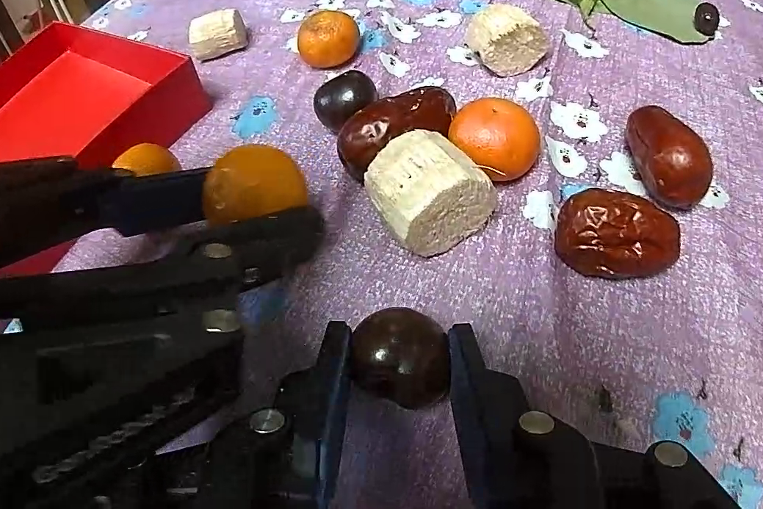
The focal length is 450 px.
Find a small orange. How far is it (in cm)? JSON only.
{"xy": [493, 131], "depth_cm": 15.3}
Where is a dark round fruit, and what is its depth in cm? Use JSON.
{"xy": [399, 346], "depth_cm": 10.9}
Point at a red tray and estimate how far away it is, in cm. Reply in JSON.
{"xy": [84, 94], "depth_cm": 25.3}
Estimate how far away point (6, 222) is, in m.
0.091
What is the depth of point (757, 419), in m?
0.098
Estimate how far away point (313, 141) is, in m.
0.194
